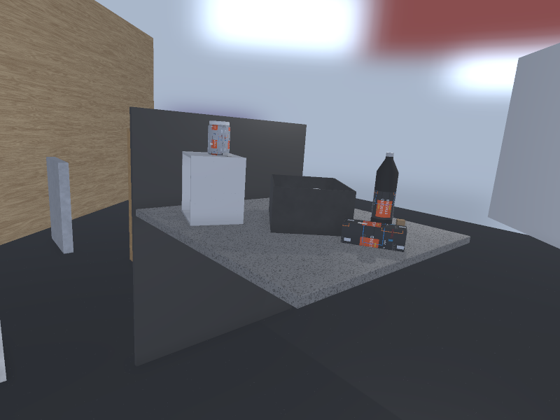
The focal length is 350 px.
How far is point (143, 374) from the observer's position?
5.279 feet

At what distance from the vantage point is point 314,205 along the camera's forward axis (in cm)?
127.7

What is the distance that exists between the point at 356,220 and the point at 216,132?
2.039 ft

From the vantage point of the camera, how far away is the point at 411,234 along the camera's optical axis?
139.7 centimetres

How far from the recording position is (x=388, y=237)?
1.174m

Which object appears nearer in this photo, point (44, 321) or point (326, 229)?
point (326, 229)

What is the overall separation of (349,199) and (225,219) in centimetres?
47.5

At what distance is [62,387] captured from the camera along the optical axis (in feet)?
4.907

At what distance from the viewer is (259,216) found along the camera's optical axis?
152.7cm

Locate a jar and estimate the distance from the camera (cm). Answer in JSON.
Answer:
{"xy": [218, 137], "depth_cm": 135.5}

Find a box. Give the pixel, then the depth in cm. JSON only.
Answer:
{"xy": [374, 234], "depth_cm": 118.7}

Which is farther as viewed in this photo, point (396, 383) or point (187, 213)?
point (396, 383)

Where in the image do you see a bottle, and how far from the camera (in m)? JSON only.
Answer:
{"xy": [385, 191], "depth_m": 1.424}

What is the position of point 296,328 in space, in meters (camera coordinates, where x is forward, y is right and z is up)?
(2.078, 0.097, -0.699)

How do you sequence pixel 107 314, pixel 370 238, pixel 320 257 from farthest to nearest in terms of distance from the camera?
pixel 107 314 > pixel 370 238 > pixel 320 257

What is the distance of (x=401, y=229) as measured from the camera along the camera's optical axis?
1.172m

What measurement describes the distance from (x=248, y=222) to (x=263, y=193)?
22.63 inches

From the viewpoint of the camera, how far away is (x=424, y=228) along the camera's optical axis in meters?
1.517

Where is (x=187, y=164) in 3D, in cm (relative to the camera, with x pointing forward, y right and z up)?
(148.1, -38.6, 18.9)

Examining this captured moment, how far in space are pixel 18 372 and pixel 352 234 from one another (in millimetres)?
1589
